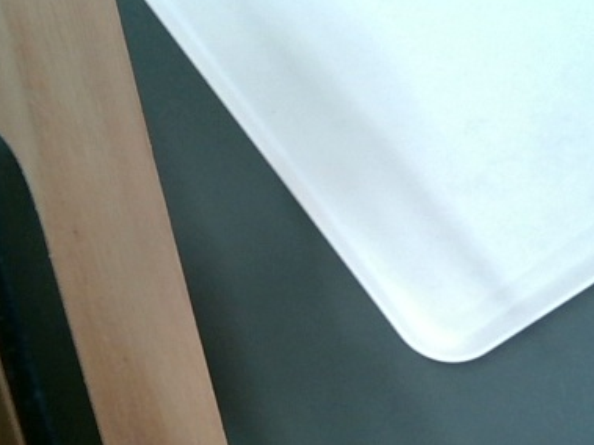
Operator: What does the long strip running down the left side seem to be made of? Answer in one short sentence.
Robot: It seems to be made of wood.
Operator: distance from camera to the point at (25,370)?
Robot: 0.108 m
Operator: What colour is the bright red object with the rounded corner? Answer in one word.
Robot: White
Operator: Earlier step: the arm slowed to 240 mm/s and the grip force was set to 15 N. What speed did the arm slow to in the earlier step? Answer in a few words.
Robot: 240 mm/s
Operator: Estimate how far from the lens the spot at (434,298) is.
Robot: 0.351 m
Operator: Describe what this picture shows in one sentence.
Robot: A white, tray-like object with a rounded corner lies against a dark grey surface, with a light brown wooden strip on the left.
